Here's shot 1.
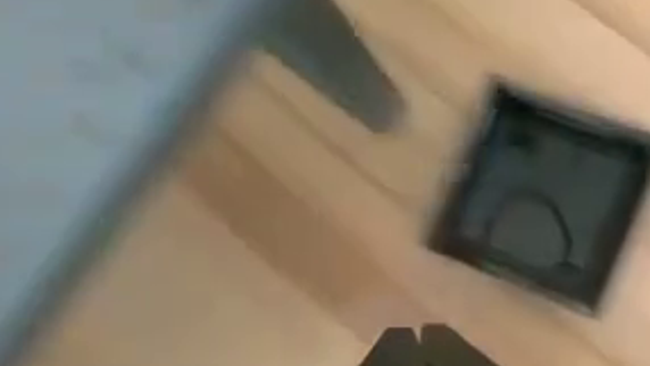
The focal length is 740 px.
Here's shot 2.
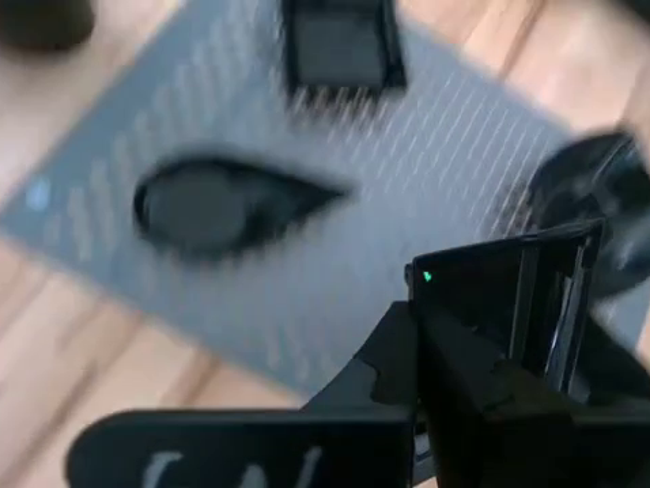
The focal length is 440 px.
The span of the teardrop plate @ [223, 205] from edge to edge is 4 cm.
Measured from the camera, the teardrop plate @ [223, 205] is 20 cm away.
